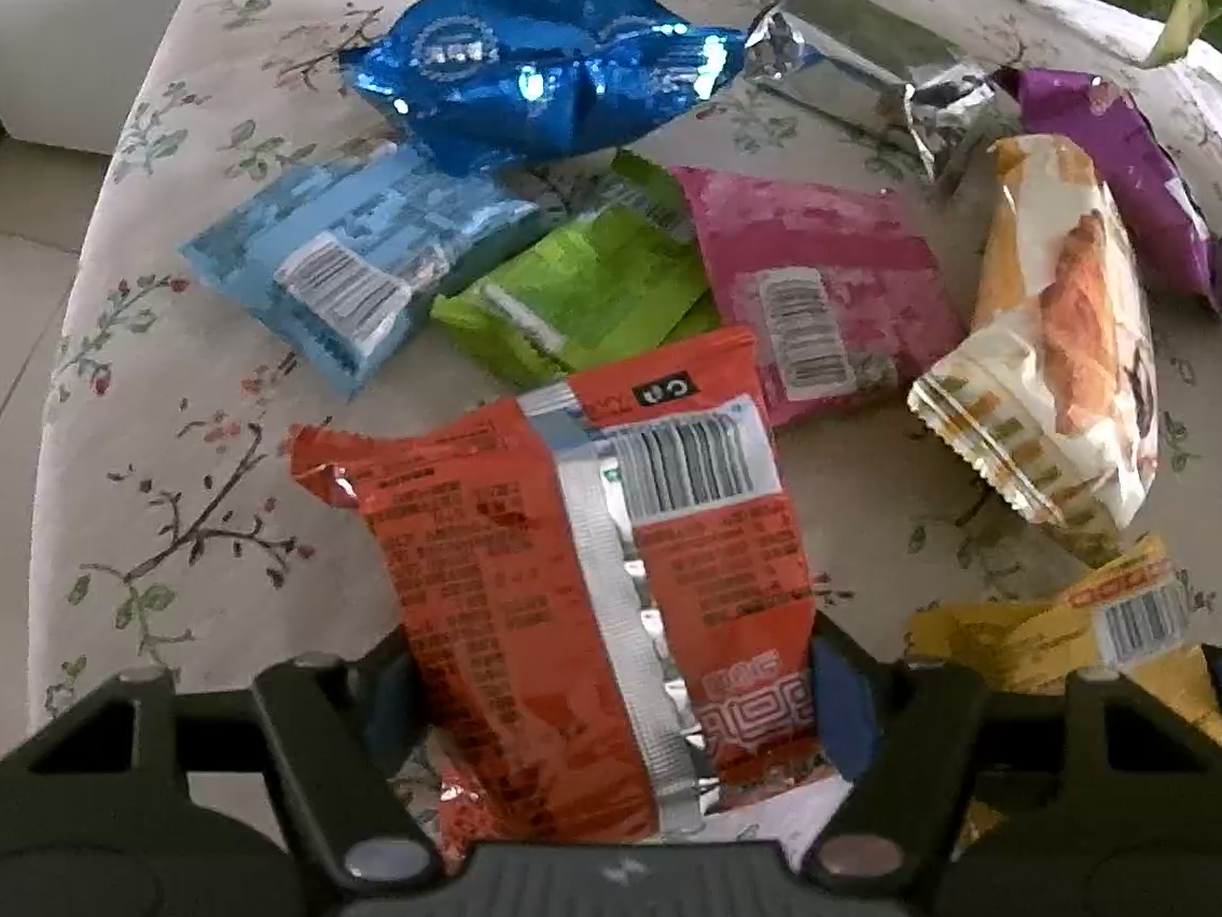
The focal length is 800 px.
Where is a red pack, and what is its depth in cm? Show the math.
Location: (593, 553)
Edge pixels: (412, 650), (803, 556)
Size in the image = sqrt((803 - 412)^2 + (650 - 556)^2) = 402 px
Real size ≈ 6.9 cm
Depth = focal length * real size / size in the image = 800 * 6.9 / 402 = 13.7 cm
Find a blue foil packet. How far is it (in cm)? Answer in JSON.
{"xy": [510, 66], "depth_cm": 16.9}
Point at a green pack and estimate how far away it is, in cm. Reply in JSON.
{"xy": [611, 285], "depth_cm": 18.9}
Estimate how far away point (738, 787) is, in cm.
12.5
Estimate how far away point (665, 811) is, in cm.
11.9
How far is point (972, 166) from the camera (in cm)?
25.3
